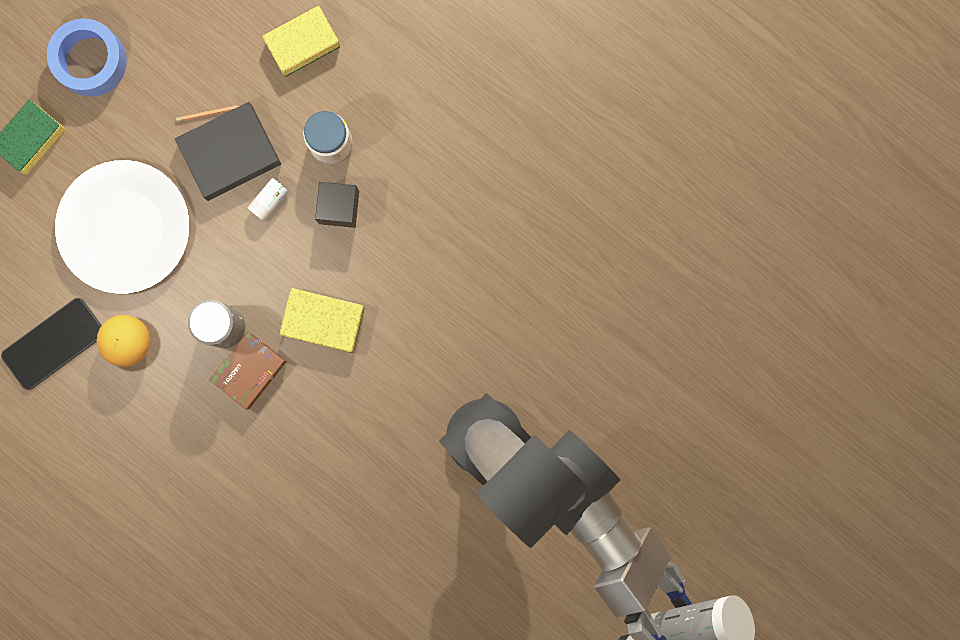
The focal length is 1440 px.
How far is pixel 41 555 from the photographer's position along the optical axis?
2.196 metres

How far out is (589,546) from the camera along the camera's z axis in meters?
1.785

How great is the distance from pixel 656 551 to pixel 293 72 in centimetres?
94.8

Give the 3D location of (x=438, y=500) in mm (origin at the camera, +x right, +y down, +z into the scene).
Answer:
(-64, 277, 2202)

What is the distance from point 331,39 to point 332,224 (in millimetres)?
284

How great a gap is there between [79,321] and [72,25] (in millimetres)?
453

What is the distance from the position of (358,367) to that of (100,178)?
49.3cm

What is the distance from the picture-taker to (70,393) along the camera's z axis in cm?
221.1

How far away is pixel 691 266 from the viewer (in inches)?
87.63

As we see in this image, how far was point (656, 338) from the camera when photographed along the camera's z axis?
2.219 m

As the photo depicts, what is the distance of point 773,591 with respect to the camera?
2.195 meters

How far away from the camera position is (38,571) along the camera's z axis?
7.199ft

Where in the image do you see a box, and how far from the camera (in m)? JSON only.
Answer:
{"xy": [228, 151], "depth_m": 2.200}

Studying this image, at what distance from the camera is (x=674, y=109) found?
7.353 ft

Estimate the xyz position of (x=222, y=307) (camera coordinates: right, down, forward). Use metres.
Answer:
(-0.376, -0.018, 2.098)
